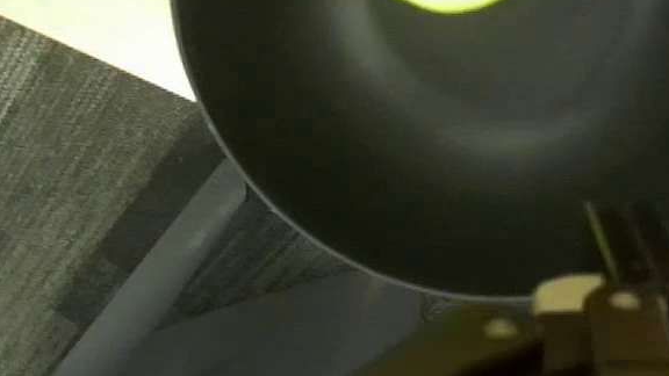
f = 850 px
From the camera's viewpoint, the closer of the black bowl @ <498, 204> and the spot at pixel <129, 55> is the black bowl @ <498, 204>.
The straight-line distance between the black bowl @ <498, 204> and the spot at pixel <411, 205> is 0.03 m.
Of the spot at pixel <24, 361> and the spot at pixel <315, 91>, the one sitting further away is the spot at pixel <24, 361>.
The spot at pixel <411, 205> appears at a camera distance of 0.29 m.
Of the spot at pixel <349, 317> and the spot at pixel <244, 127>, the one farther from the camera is the spot at pixel <349, 317>.
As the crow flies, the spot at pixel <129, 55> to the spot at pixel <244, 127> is 0.10 m.
